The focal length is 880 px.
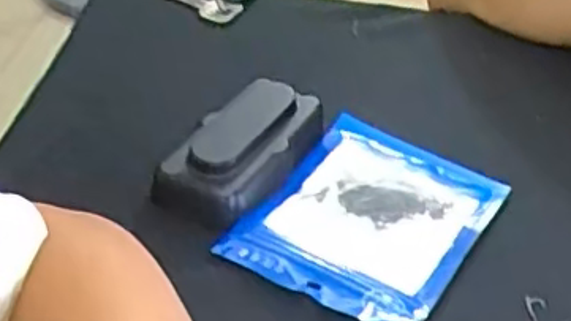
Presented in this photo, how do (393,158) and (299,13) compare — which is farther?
(299,13)

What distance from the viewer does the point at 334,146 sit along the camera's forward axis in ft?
1.60

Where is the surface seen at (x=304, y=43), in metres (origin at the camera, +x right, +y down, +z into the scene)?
(0.013, -0.082, 0.619)

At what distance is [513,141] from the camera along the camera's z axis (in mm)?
662

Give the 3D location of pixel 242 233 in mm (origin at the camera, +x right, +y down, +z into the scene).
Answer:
(-20, 34, 412)

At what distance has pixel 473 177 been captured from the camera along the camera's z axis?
471mm

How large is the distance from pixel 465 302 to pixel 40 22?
1.88 metres

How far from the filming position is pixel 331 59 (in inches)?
24.46

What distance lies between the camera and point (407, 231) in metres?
0.44

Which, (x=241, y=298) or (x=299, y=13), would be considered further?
(x=299, y=13)

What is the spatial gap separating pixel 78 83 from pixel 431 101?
1.134 ft

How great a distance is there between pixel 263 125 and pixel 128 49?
315 mm

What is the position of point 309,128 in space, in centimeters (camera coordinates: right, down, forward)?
(1.3, -1.7, 48.6)

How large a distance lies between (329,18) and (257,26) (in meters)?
0.05

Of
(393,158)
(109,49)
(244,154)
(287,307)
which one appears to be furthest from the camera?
(109,49)

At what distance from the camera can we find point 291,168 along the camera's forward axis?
0.46 m

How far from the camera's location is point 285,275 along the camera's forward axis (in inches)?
15.69

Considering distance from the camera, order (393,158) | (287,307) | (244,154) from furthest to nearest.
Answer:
(393,158) > (244,154) > (287,307)

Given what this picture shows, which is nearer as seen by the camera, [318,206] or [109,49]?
[318,206]

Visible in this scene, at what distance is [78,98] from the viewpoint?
827 millimetres

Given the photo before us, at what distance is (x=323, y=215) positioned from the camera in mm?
440

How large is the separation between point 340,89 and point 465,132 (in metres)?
0.10

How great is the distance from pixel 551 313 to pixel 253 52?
300 millimetres
